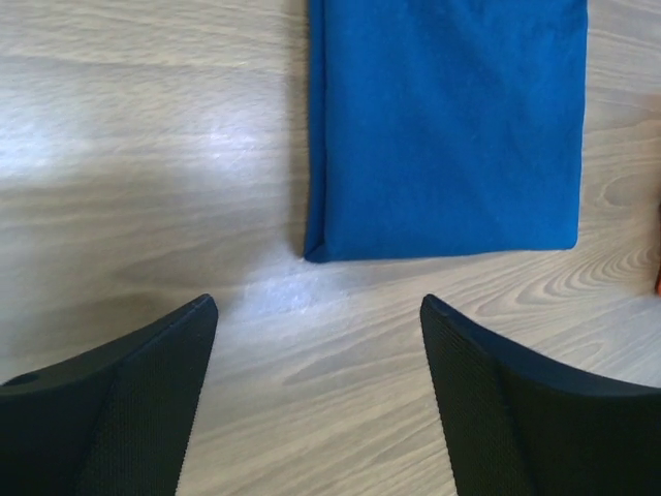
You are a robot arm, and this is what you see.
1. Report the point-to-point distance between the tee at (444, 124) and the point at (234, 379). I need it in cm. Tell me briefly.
About 16.8 centimetres, straight-line.
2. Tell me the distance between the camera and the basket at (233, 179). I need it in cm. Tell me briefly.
I can't find the basket in this picture.
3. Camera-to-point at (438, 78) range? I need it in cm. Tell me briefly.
It's 21.2 centimetres away.
